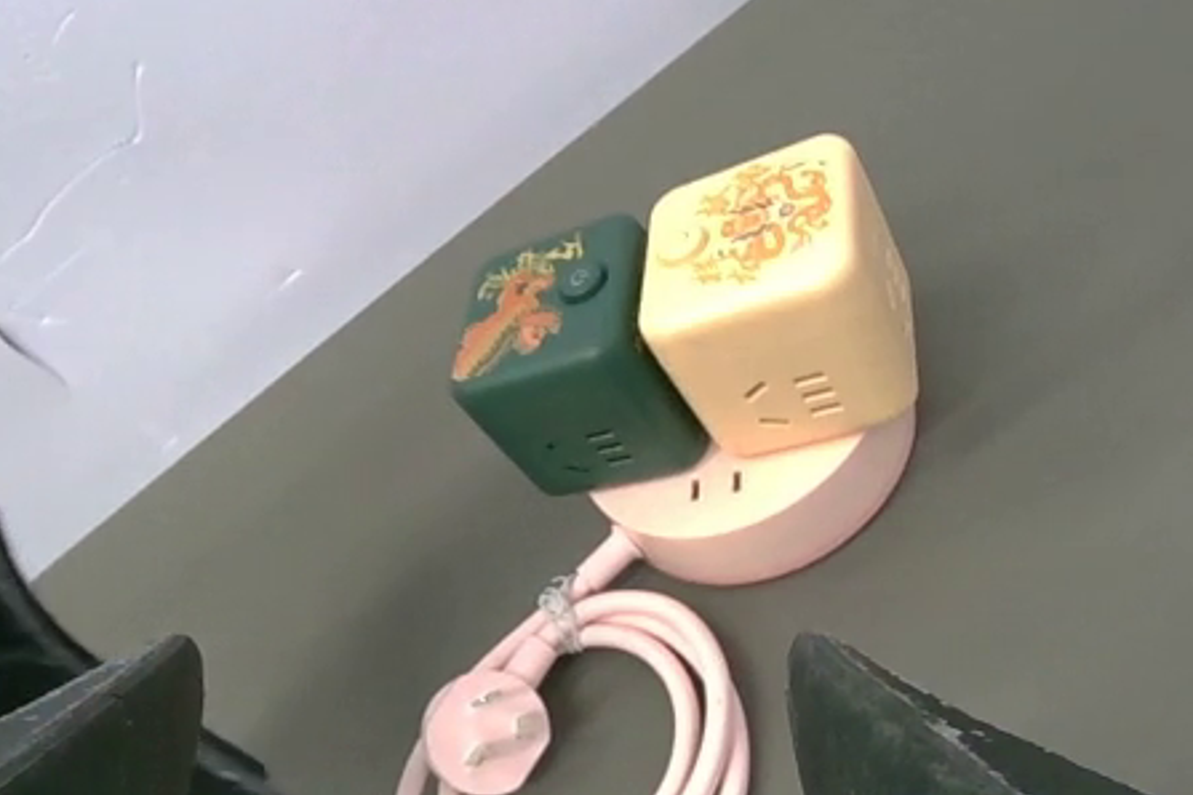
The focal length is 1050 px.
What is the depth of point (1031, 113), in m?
0.354
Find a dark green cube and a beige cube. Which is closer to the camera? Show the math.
Dark green cube: at (553, 372), depth ≈ 27.9 cm
Beige cube: at (777, 289), depth ≈ 24.6 cm
Depths: 24.6 < 27.9
Answer: beige cube
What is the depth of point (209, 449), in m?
0.527
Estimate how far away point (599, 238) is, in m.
0.294
